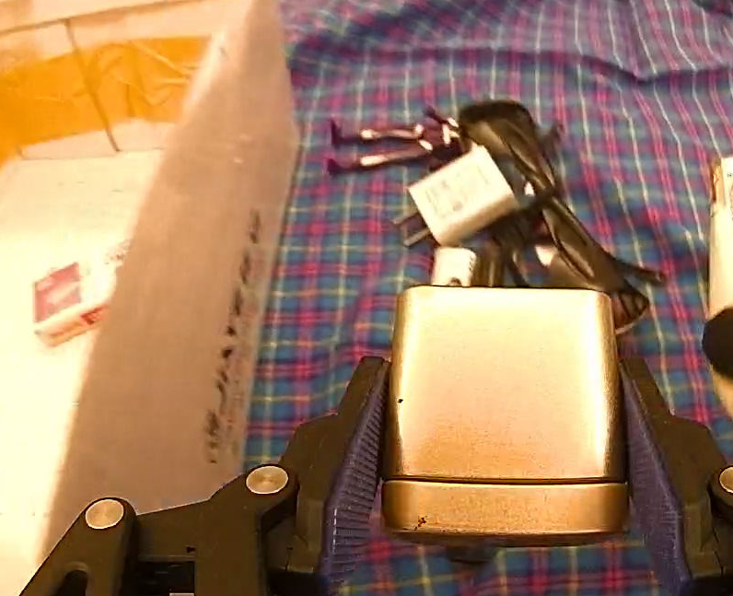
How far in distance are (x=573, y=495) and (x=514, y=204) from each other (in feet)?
0.60

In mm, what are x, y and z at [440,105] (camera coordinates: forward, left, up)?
(337, -44, 119)

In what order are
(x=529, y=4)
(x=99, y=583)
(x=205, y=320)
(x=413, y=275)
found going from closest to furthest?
(x=99, y=583), (x=205, y=320), (x=413, y=275), (x=529, y=4)

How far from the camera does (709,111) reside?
319 mm

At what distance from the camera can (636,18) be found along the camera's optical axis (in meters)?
0.37

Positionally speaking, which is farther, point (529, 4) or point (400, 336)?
point (529, 4)

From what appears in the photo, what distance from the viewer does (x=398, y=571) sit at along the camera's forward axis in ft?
0.63

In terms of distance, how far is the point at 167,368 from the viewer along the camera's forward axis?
0.15 metres

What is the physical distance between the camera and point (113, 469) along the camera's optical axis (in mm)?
118

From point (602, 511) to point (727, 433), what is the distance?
0.15 m

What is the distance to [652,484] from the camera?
82 millimetres

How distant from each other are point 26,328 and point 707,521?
12.19 inches

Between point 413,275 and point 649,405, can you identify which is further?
point 413,275

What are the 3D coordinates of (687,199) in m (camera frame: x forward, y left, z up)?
(0.279, -0.179, 0.053)

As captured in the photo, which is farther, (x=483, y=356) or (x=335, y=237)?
(x=335, y=237)

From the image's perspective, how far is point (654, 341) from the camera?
0.763 ft

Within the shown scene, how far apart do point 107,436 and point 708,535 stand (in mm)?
117

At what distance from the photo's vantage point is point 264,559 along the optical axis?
2.82 inches

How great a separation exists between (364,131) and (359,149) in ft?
0.04

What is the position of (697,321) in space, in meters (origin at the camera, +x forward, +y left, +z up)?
(0.236, -0.155, -0.014)

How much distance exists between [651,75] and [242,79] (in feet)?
0.92

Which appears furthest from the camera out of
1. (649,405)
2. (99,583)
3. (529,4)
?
(529,4)

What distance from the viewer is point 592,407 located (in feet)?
0.33
